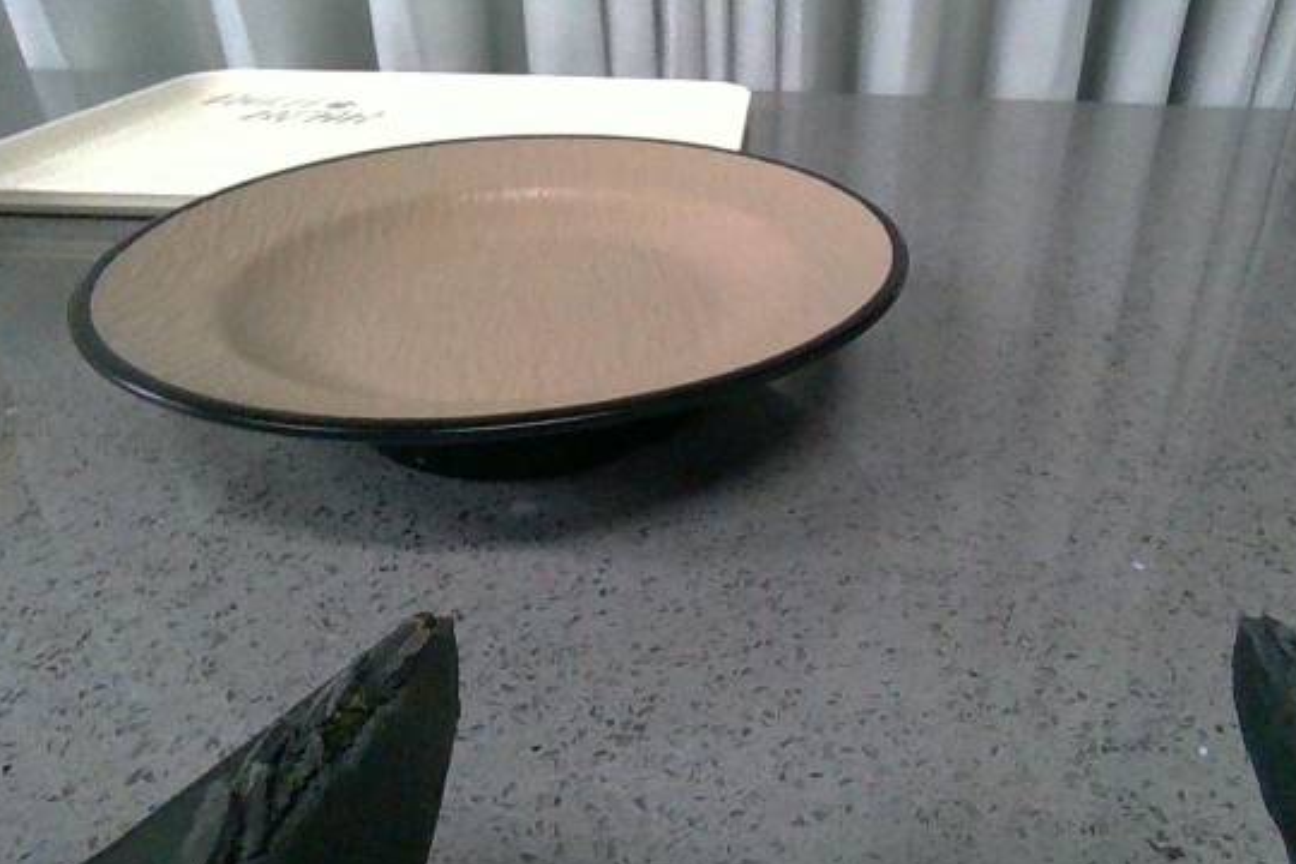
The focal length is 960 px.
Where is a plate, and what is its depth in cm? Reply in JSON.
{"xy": [498, 277], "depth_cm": 32.0}
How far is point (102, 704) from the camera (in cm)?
18.5
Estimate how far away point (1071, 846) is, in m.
0.161
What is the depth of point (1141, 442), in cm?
27.8
